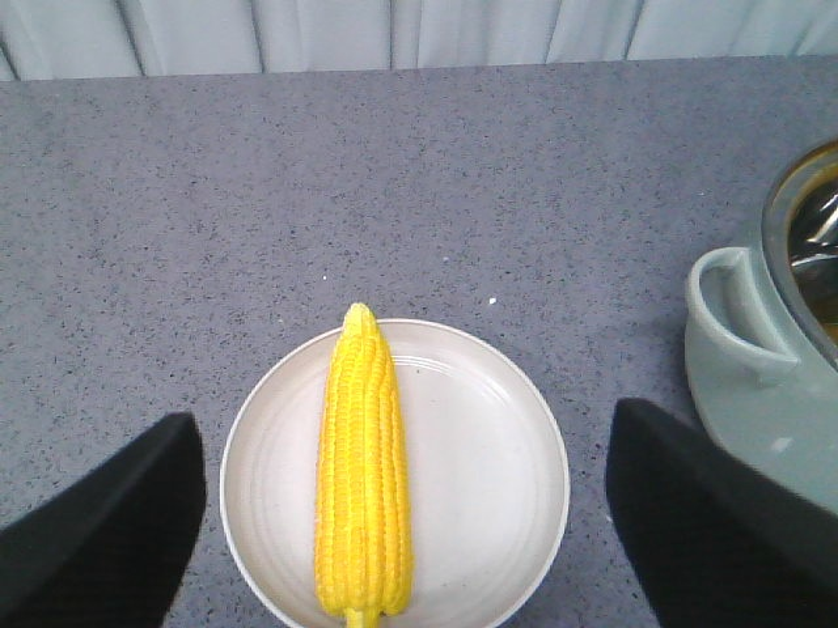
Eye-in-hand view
Suppose the image were accidentally flipped left-to-right. On which side of centre would the pot @ column 761, row 352 then be, left or right? -> left
Swinging the camera left or right: which one points it more away from the pot @ column 761, row 352? -> left
